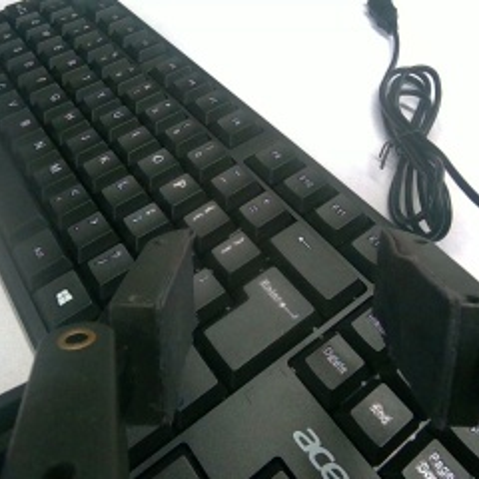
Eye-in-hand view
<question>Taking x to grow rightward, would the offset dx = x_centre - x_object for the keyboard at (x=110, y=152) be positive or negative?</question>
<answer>Positive</answer>
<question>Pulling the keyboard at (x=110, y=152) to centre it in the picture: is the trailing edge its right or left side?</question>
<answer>Left</answer>
